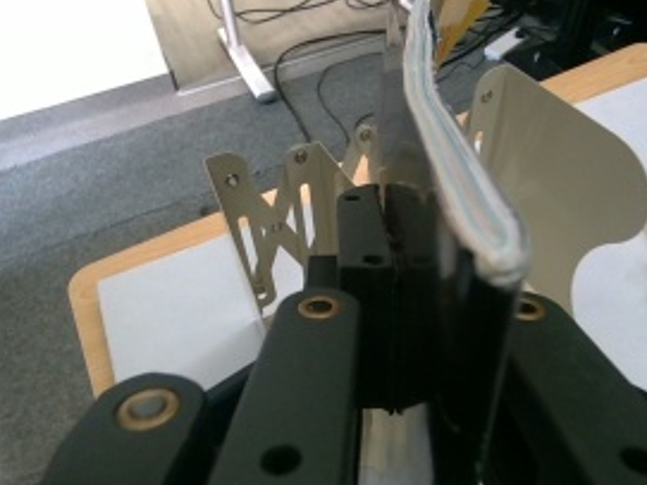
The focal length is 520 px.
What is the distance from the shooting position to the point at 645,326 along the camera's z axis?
0.40m

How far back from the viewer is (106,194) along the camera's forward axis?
1497 mm

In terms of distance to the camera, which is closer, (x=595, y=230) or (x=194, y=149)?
(x=595, y=230)

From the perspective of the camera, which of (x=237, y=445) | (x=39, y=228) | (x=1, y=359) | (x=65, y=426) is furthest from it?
(x=39, y=228)

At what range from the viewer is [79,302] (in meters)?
0.48

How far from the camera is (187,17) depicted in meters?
2.15

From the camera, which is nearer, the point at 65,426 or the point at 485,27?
the point at 65,426

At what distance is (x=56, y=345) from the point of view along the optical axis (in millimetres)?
1186

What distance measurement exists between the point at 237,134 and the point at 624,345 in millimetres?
1411

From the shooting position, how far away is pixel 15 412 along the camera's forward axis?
1092 mm

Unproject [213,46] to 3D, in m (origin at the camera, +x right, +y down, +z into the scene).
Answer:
(-0.413, -0.745, 1.985)

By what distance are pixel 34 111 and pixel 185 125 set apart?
45.5cm

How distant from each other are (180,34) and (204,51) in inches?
6.99

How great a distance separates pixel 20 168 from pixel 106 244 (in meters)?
0.48

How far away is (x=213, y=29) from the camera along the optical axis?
6.814 feet

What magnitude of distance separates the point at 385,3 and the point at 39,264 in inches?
64.87

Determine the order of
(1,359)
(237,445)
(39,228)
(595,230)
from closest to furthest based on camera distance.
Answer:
(237,445), (595,230), (1,359), (39,228)

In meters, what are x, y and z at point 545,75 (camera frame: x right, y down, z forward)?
(0.759, -0.570, 1.707)

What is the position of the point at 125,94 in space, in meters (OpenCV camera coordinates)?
(-0.645, -0.486, 1.731)

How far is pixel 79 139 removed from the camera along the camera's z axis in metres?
1.68

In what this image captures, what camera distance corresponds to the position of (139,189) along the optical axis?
1.50 meters

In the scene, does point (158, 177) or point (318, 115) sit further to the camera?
point (318, 115)

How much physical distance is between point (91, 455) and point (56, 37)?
1.77 metres
